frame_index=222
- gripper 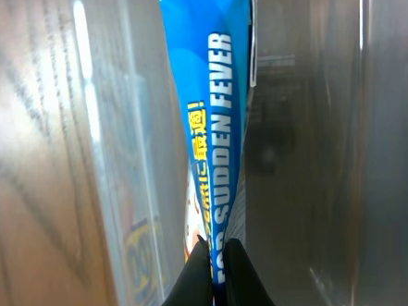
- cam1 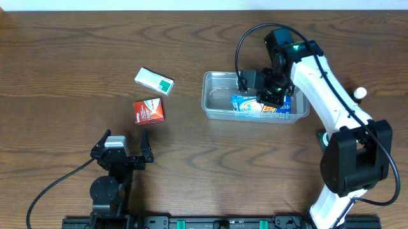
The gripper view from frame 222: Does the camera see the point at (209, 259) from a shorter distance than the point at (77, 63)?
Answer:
yep
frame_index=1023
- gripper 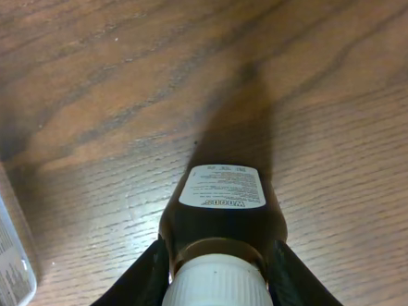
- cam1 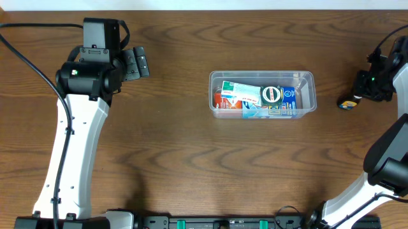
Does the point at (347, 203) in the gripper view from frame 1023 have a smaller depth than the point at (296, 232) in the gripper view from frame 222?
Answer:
yep
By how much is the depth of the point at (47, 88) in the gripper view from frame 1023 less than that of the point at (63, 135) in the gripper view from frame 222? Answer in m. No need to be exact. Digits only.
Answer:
0.03
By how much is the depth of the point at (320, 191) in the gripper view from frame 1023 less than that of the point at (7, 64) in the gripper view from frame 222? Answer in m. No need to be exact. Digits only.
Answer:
0.03
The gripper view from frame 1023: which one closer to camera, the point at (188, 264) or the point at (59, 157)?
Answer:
point at (188, 264)
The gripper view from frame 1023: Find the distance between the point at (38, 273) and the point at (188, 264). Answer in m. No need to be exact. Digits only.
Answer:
0.18
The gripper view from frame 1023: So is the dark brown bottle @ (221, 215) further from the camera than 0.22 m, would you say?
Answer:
nope
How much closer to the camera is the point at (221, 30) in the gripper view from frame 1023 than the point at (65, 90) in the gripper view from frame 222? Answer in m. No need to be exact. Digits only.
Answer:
0.04
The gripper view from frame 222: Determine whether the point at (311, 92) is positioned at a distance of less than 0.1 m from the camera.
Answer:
nope
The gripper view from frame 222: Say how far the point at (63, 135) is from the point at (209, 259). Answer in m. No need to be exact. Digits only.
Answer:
0.16
